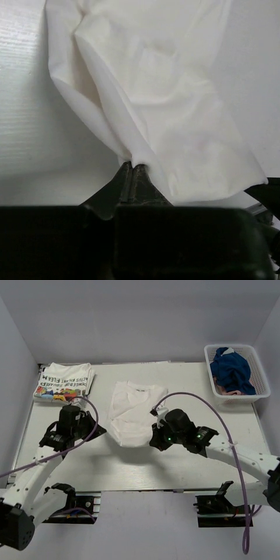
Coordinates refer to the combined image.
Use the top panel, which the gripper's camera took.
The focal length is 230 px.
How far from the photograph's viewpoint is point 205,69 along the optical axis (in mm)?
364

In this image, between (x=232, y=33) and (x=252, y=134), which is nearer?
(x=232, y=33)

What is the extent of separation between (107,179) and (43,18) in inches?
7.73

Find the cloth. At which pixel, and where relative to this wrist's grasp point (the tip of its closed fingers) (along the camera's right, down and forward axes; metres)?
(158, 99), offset (0.028, -0.070, 0.146)

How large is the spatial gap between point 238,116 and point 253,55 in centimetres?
12.6

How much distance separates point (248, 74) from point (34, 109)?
0.404 m

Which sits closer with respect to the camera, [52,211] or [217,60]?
[52,211]

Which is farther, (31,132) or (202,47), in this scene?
(202,47)

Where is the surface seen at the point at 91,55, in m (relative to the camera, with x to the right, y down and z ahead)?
(-0.046, -0.079, 0.215)

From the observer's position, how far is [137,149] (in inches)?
6.28

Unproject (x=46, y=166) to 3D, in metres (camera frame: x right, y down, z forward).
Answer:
(-0.104, 0.029, 0.253)

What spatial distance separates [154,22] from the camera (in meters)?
0.299

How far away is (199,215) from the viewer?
0.033m

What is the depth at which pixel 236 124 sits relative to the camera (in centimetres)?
45.4

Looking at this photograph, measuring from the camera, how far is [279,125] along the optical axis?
57.0 centimetres

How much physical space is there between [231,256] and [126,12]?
0.296 metres

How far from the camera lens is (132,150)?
0.524 ft

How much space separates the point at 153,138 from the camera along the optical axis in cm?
26.6
